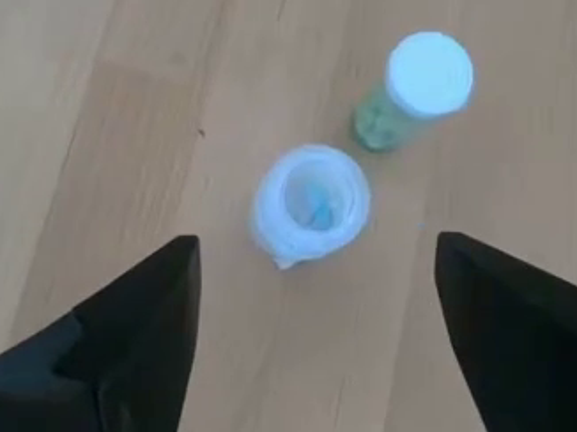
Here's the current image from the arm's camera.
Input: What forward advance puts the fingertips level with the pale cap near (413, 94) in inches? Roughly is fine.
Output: about 3 inches
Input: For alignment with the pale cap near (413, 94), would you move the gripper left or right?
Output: right
